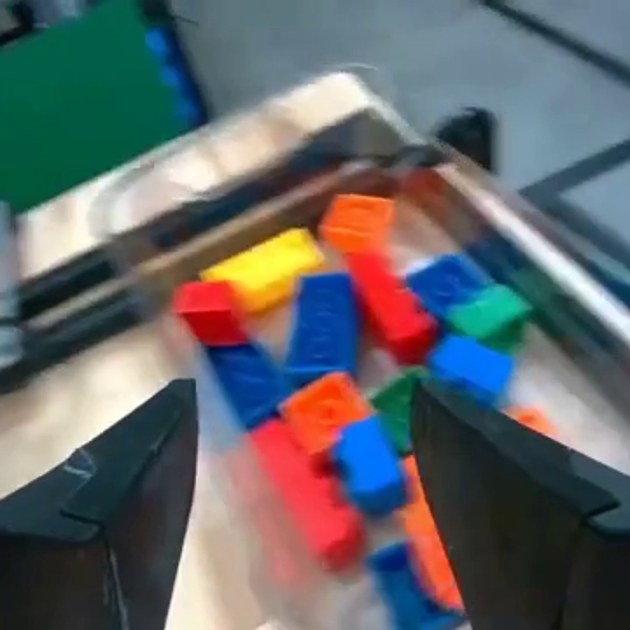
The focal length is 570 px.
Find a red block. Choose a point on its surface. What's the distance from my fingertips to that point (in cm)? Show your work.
Where the fingertips would meet: at (317, 408), depth ≈ 10.9 cm
Red block: at (403, 326), depth ≈ 28.4 cm
Ahead = object depth - fingertip depth = 28.4 - 10.9 = 17.5 cm
Right of the fingertips ≈ 6.0 cm
Down from the fingertips ≈ -1.1 cm
Total distance = sqrt(ahead^2 + right^2 + down^2) = sqrt(17.5^2 + 6.0^2 + (-1.1)^2) = 18.5 cm
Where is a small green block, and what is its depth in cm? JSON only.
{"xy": [392, 399], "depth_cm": 26.6}
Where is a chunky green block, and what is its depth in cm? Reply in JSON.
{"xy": [494, 315], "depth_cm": 27.2}
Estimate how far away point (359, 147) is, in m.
0.40
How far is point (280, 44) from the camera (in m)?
2.38
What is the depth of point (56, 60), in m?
1.19
